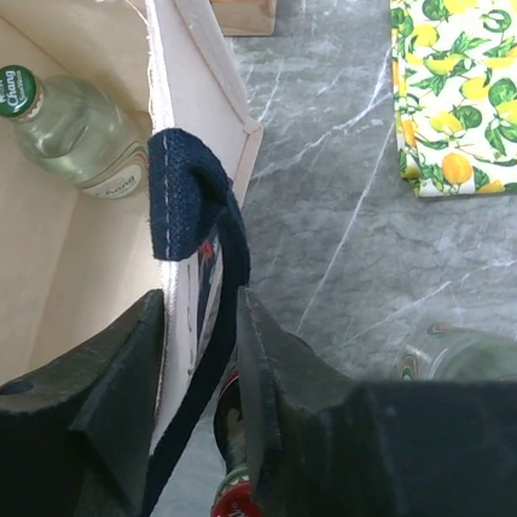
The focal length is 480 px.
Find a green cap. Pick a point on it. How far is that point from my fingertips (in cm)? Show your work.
Where the fingertips would meet: pixel (198, 301), depth ≈ 14.9 cm
Green cap: pixel (12, 91), depth ≈ 23.7 cm
Ahead = object depth - fingertip depth = 23.7 - 14.9 = 8.8 cm
Right of the fingertips ≈ -9.6 cm
Down from the fingertips ≈ -9.4 cm
Total distance = √(ahead² + right² + down²) = √(8.8² + (-9.6)² + (-9.4)²) = 16.1 cm
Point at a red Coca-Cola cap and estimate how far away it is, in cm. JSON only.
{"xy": [243, 513], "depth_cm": 13.9}
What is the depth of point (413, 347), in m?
0.325
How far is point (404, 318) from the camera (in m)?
0.357
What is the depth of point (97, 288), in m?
0.391
